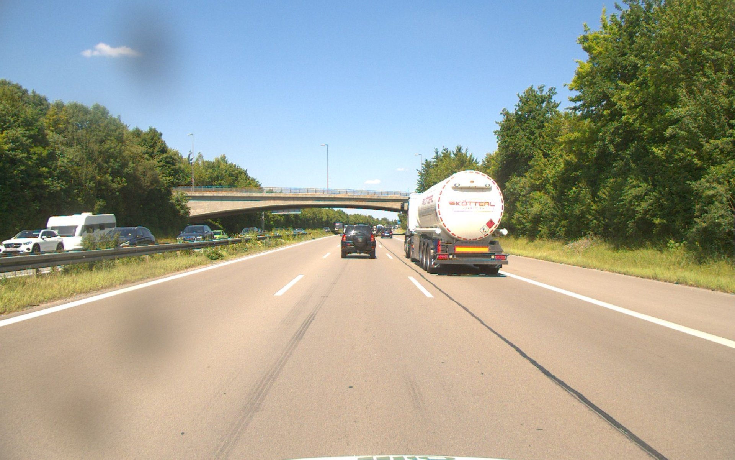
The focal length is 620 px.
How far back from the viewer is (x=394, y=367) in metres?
6.82

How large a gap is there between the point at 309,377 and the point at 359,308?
5.43 meters

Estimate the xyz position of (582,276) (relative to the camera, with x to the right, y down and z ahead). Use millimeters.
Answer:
(6792, 1572, 20148)

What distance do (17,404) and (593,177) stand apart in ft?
122

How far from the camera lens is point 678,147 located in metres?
27.3

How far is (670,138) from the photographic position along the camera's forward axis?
1320 inches

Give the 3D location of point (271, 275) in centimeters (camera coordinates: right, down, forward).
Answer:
(-318, 145, 1922)

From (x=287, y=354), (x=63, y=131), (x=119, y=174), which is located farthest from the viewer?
(x=119, y=174)

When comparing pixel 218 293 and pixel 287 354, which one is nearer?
pixel 287 354

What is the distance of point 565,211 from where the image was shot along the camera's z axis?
139 ft

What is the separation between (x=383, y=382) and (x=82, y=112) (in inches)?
2783

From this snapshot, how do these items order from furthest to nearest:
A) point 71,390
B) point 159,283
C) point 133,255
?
point 133,255 > point 159,283 > point 71,390

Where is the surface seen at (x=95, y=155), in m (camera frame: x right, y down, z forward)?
(-29.39, -7.15, 65.36)

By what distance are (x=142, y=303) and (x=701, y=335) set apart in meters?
9.87

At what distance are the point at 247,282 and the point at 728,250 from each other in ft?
60.6

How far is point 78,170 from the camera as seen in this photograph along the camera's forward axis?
6688 centimetres

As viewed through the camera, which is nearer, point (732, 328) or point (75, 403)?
point (75, 403)

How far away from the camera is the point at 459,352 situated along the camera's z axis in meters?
7.66

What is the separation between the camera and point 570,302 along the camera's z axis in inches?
522

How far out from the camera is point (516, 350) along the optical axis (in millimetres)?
7921

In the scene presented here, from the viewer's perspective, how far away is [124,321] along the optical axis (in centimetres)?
975

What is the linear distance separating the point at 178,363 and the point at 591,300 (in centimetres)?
972

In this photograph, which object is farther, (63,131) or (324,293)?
(63,131)
